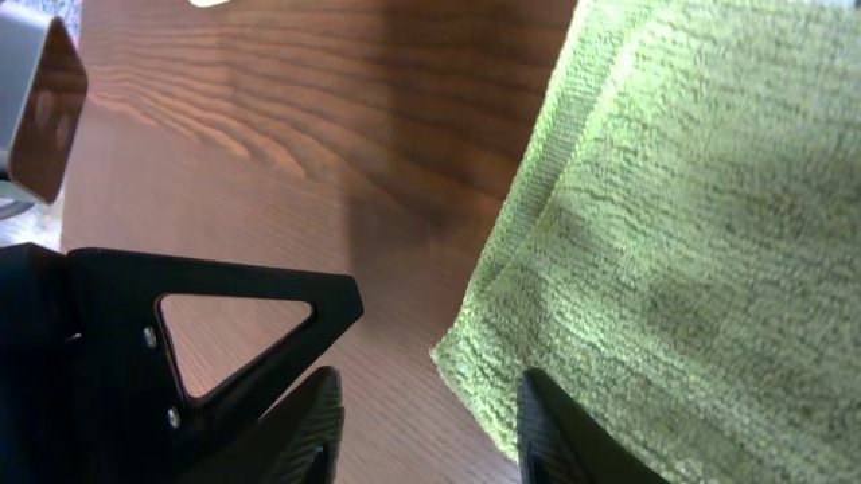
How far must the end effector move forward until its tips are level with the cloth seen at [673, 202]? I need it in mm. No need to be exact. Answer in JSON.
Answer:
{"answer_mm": 37}
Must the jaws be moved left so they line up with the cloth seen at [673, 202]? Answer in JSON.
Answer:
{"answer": false}
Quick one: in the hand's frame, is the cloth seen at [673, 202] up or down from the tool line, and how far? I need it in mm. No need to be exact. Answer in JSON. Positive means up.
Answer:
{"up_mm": 33}
